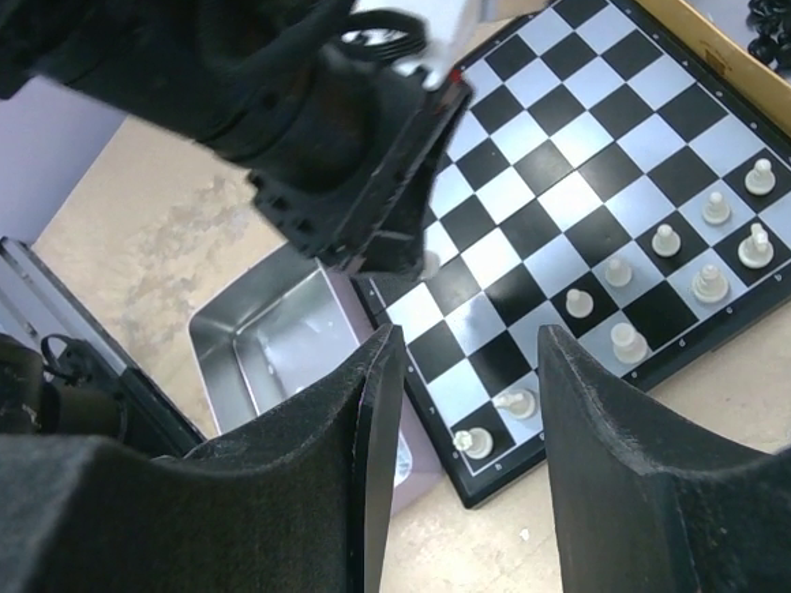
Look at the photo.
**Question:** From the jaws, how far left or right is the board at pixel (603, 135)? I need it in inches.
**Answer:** 3.4 inches right or so.

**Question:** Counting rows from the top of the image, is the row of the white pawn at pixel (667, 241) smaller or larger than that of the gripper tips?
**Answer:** The row number is smaller for the white pawn at pixel (667, 241).

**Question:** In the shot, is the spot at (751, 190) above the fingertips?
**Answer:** Yes.

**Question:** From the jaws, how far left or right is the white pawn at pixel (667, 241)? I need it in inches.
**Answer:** 4.4 inches right or so.

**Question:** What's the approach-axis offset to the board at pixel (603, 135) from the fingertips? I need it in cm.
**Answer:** 23.4 centimeters more.

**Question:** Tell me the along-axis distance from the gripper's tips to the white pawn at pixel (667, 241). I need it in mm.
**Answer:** Approximately 146 millimeters.

